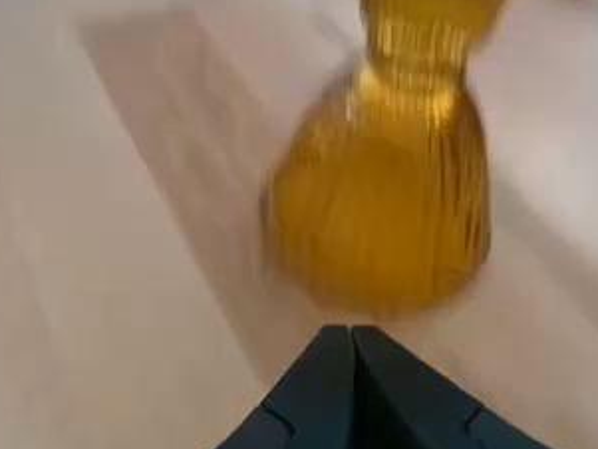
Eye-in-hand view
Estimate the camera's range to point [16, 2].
That's 28 centimetres.
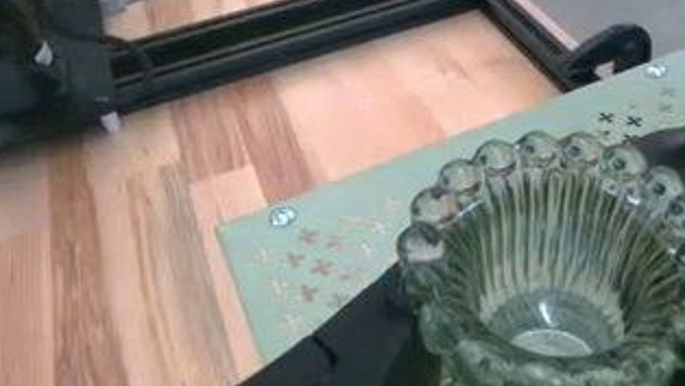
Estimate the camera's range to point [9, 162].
That's 54 centimetres.
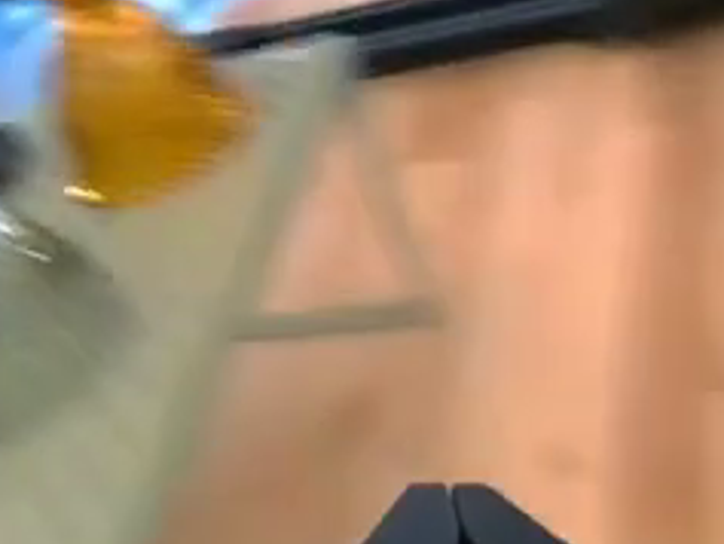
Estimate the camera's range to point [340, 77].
That's 38 centimetres.
